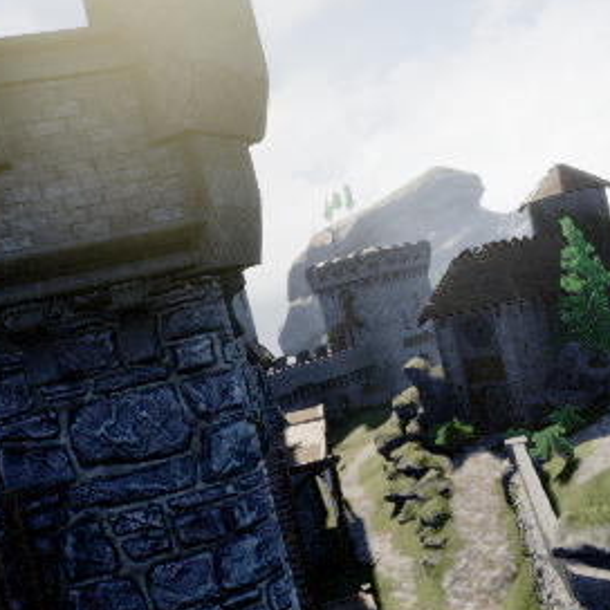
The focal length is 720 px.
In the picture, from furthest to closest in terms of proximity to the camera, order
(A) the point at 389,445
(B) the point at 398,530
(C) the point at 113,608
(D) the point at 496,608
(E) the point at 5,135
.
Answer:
1. (A) the point at 389,445
2. (B) the point at 398,530
3. (D) the point at 496,608
4. (C) the point at 113,608
5. (E) the point at 5,135

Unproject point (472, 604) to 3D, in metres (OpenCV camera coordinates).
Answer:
(6.41, 11.53, 26.91)

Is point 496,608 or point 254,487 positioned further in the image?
point 496,608

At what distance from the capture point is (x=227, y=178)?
7.73m

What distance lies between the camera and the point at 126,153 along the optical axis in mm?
7444

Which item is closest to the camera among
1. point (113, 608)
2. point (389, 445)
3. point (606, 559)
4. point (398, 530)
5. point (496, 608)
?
point (113, 608)

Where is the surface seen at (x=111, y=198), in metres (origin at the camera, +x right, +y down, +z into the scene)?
(-1.96, -1.06, 7.38)

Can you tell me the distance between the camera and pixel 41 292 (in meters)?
7.24

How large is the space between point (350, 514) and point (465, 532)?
11.6 metres

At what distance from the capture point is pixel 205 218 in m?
7.52

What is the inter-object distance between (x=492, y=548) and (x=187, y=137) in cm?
2630

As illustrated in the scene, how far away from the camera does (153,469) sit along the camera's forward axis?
7772mm

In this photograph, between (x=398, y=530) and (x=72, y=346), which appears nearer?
(x=72, y=346)

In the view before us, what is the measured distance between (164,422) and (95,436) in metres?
0.73

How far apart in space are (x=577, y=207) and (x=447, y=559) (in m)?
28.9

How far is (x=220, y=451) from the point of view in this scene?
7.94m

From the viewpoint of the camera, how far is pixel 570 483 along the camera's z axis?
2803 cm

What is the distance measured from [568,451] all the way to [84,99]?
2762 centimetres

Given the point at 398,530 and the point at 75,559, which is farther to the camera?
the point at 398,530

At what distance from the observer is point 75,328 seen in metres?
7.68

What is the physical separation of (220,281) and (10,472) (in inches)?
125

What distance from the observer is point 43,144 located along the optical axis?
23.8 ft

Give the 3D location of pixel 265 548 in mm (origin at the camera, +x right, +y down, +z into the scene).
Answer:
(-442, 2772, 8048)
